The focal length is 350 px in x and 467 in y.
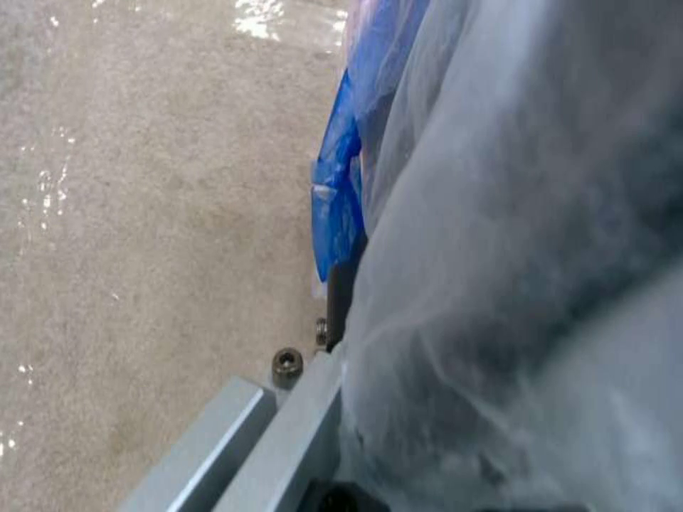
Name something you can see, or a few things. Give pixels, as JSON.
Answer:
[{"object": "clear blue-edged bag", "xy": [512, 248]}]

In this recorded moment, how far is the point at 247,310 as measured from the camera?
30.7cm

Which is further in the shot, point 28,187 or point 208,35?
point 208,35

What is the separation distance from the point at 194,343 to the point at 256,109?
175mm

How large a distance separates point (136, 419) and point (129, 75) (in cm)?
23.7

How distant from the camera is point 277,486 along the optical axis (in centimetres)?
6.5

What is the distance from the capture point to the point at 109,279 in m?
0.296

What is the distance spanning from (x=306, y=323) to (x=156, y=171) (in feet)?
0.565

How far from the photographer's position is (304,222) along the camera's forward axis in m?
0.324

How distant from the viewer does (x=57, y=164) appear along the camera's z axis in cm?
30.4

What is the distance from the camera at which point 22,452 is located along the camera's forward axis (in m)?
0.271

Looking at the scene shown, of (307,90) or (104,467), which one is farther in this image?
(307,90)

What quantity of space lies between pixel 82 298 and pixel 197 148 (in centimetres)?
13.7

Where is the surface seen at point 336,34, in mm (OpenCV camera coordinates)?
(-4, -177, 368)

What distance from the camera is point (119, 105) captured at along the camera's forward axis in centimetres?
32.1

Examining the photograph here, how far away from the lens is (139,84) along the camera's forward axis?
328 mm

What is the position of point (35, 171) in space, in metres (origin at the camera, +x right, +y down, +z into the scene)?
(-0.268, -0.056, 0.301)

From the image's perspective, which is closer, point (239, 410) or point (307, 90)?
point (239, 410)
